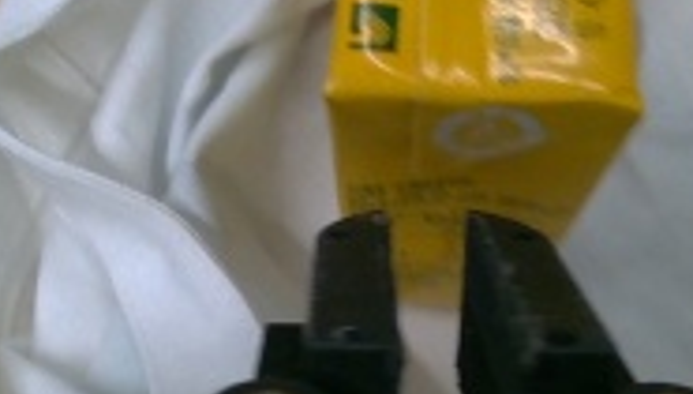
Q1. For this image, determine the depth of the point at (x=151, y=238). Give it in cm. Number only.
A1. 16.1

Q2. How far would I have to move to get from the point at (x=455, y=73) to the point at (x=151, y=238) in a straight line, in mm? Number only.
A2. 82

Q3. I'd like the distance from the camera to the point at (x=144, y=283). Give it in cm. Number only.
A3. 16.1

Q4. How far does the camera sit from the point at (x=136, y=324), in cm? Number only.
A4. 15.7

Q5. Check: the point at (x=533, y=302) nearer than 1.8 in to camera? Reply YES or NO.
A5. NO

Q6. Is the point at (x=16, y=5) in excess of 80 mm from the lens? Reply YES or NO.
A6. YES

